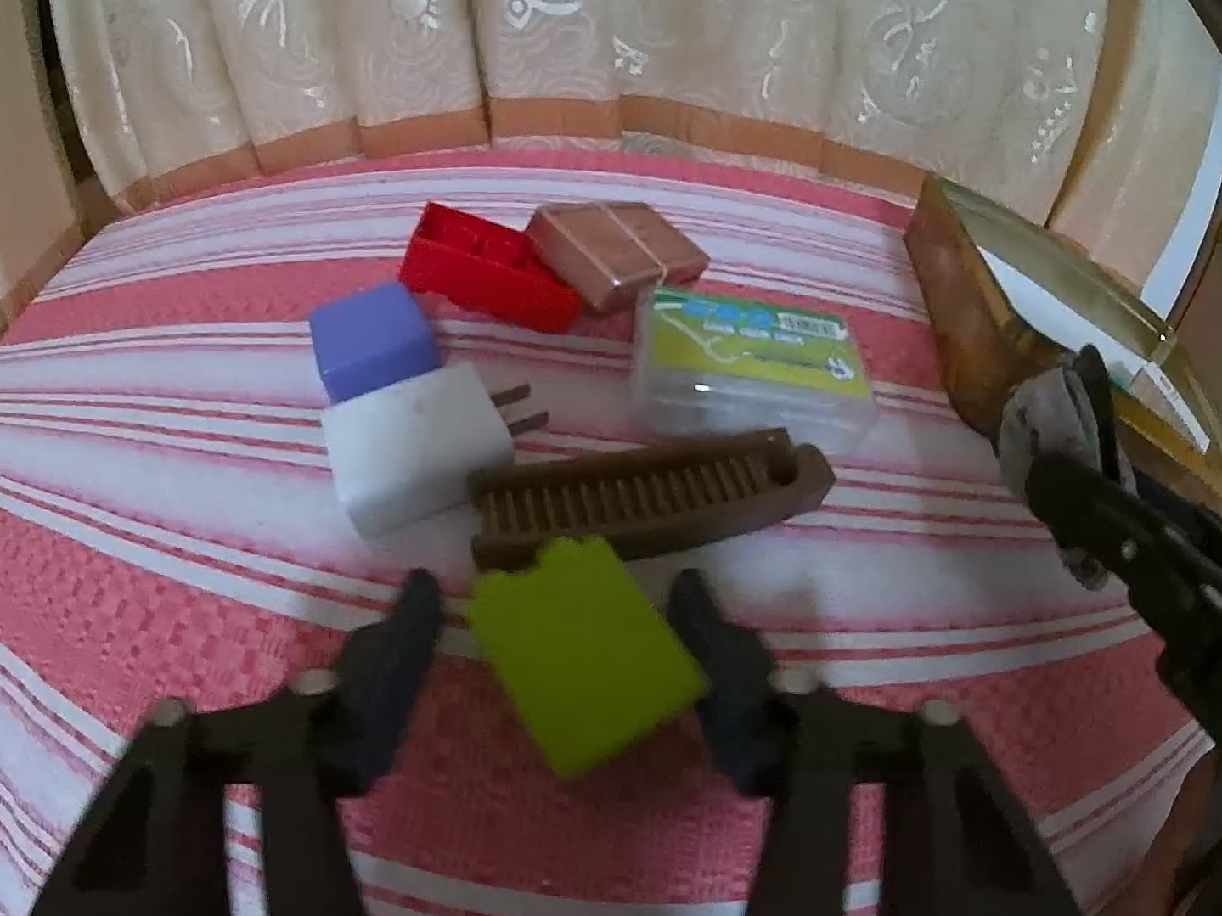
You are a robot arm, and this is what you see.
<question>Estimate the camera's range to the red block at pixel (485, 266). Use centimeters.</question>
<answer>It's 16.3 centimeters away.</answer>
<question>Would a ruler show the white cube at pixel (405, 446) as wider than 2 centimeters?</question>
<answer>Yes</answer>
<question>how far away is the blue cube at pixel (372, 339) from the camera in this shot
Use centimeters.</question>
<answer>It's about 15.7 centimeters away.</answer>
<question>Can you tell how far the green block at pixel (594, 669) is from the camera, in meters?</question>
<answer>0.087 meters, roughly.</answer>
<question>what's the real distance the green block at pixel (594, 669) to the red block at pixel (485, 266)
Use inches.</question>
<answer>My estimate is 5.1 inches.</answer>
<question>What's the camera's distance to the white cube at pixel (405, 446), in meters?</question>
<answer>Roughly 0.129 meters from the viewpoint.</answer>
